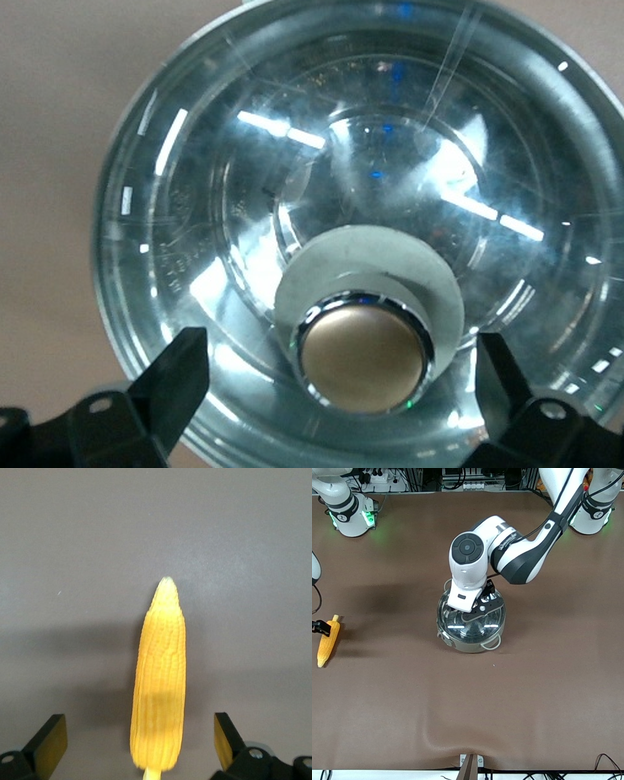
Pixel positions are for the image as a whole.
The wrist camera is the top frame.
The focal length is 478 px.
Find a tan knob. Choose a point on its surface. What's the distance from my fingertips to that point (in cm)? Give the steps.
Where the fingertips would meet: at (342, 358), depth ≈ 16.4 cm
Tan knob: at (360, 350), depth ≈ 14.0 cm
Forward = object depth - fingertip depth = 14.0 - 16.4 = -2.4 cm
Right of the fingertips ≈ 0.7 cm
Down from the fingertips ≈ -1.1 cm
Total distance = √(forward² + right² + down²) = √((-2.4)² + 0.7² + (-1.1)²) = 2.7 cm
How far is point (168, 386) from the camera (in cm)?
12.2
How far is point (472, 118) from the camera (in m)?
0.249
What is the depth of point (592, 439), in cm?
10.2
